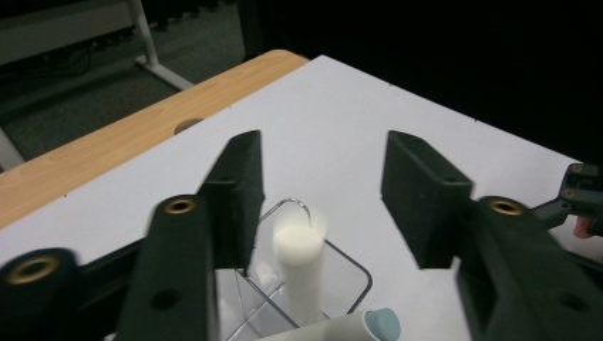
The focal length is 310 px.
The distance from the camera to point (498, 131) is 0.384 m.
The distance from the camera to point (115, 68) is 1.759 m.
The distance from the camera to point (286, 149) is 0.348 m.
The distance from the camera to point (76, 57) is 1.834 m.
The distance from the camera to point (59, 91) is 1.582 m.
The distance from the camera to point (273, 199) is 0.298 m.
